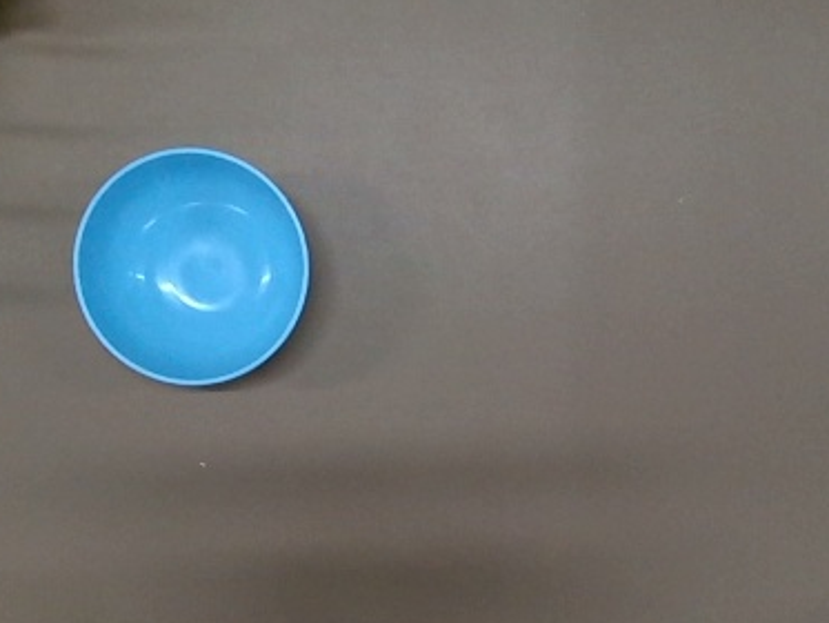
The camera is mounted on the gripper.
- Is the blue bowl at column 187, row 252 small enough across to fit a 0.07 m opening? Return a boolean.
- False
